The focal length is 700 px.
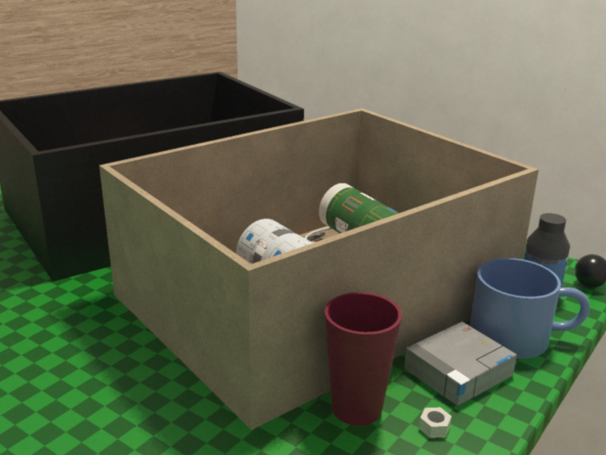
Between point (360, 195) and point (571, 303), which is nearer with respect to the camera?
point (571, 303)

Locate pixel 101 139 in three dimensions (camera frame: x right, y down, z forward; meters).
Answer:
(-0.322, -0.140, 1.123)

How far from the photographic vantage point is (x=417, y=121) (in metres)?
1.419

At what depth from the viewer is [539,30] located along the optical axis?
121.7 centimetres

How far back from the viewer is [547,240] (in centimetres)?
83.3

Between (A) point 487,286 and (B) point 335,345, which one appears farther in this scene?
(A) point 487,286

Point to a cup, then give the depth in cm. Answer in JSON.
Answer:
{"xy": [360, 354], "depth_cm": 61.9}

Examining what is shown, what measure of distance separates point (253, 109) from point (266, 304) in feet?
1.873

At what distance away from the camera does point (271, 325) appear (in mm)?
624

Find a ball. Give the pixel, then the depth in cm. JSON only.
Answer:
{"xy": [592, 271], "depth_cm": 88.0}

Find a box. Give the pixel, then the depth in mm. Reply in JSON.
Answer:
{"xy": [459, 363], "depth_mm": 709}

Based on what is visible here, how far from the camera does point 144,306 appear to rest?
79.6 centimetres

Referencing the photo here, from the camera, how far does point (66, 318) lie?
2.689 feet

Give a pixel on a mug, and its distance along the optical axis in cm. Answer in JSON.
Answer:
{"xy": [521, 314], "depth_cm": 74.0}

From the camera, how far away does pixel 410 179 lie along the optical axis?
0.966 metres

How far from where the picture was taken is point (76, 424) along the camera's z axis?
659 millimetres

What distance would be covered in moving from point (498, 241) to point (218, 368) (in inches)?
13.88

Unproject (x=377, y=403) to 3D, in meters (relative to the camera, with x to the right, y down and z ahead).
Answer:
(0.069, 0.164, 0.657)

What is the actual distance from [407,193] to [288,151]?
0.574 ft

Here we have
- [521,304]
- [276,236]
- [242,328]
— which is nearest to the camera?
[242,328]

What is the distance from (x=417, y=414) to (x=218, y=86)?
0.719m
